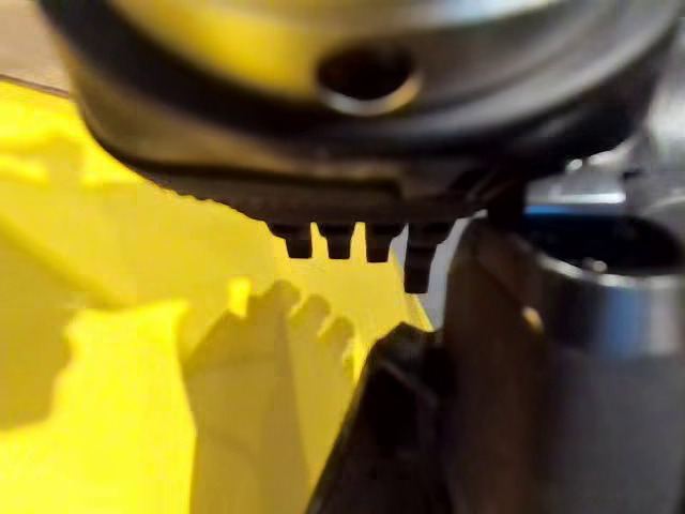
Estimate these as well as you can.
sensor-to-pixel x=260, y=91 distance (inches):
1.8
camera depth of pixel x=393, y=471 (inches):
2.6
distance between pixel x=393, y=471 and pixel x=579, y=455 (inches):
1.4
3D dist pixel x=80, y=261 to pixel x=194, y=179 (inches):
4.3
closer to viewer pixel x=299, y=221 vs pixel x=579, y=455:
pixel x=579, y=455
